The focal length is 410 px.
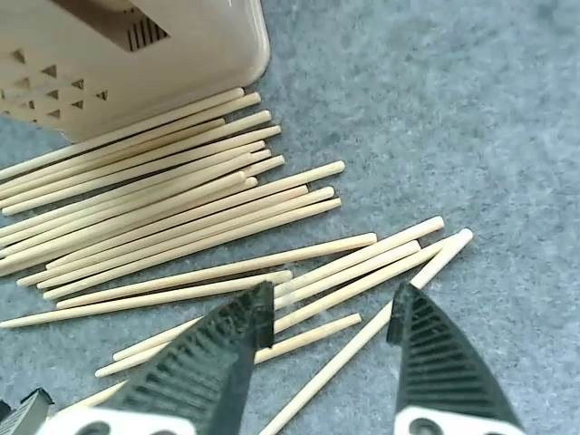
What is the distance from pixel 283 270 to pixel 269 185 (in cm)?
4.5

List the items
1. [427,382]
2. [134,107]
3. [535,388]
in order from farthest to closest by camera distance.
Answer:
[134,107] → [535,388] → [427,382]

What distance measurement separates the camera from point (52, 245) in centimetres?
24.4

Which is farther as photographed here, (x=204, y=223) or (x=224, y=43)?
(x=204, y=223)

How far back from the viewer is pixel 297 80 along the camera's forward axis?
21.7 centimetres

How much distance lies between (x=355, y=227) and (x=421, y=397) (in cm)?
12.5

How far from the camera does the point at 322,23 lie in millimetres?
215

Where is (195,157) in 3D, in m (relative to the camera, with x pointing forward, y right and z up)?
(0.225, -0.058, 0.033)

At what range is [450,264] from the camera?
18.9 cm

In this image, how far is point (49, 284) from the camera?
0.249m

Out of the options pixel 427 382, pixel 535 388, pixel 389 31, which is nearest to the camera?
pixel 427 382

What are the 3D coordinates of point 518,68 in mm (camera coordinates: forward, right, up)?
(186, 99, 68)

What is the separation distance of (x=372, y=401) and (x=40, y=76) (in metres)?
0.211

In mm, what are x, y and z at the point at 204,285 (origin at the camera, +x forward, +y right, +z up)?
(220, -52, -37)

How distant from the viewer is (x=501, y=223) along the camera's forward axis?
18.4 cm

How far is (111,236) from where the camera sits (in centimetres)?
23.8

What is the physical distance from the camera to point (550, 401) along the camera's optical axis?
173 millimetres

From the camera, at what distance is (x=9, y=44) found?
15.6cm

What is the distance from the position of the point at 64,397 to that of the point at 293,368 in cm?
14.5

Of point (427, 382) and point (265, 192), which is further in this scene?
point (265, 192)

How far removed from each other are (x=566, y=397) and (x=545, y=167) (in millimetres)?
98

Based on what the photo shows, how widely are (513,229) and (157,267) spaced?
0.185m

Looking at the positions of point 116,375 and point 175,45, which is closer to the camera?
point 175,45
